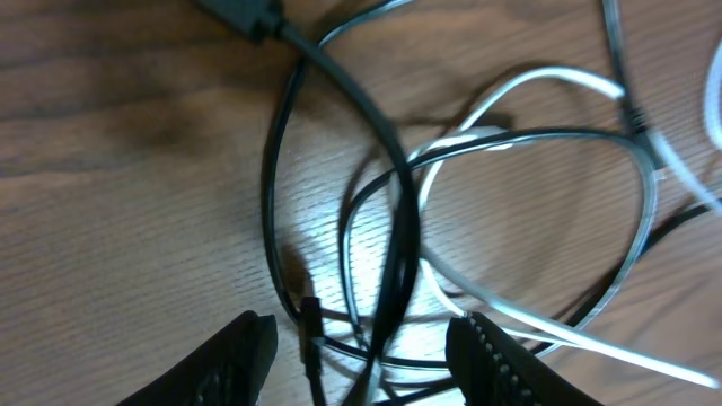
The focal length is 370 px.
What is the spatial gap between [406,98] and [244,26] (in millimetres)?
64

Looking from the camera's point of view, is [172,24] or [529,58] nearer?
[172,24]

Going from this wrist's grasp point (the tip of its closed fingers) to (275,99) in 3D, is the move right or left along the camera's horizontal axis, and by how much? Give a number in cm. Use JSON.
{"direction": "left", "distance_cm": 3.1}

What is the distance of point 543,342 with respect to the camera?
213 millimetres

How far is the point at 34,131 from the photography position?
4.70 inches

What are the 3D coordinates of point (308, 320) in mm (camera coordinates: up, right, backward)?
(-47, -22, -146)

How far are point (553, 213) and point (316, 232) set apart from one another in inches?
4.70

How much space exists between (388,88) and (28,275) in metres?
0.15

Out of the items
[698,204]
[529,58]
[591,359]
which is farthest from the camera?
[591,359]

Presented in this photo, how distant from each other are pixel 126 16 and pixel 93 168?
52 millimetres

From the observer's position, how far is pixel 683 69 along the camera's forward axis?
17.5 centimetres

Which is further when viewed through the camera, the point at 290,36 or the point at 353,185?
the point at 353,185

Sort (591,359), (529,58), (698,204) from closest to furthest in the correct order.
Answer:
(529,58) < (698,204) < (591,359)

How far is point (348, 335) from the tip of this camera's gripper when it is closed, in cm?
8.7

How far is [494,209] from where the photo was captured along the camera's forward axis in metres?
0.17

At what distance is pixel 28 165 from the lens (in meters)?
0.12

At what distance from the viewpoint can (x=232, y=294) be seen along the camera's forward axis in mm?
156

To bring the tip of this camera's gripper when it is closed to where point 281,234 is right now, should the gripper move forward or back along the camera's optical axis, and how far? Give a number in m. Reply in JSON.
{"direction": "forward", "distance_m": 0.057}

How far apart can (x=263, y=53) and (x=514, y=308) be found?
17.4 cm

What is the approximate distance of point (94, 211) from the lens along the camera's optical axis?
132 mm

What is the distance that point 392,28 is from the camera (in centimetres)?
13.6

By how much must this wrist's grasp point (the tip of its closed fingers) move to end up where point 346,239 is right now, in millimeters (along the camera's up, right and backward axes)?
(18, -6, -63)

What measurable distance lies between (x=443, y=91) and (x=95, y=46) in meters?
0.12

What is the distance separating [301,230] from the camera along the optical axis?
0.15 m

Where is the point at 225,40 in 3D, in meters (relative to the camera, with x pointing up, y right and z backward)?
(0.056, -0.047, -0.124)

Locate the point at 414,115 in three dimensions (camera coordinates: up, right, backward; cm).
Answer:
(3.6, 2.1, -14.9)

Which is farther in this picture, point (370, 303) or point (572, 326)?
point (572, 326)
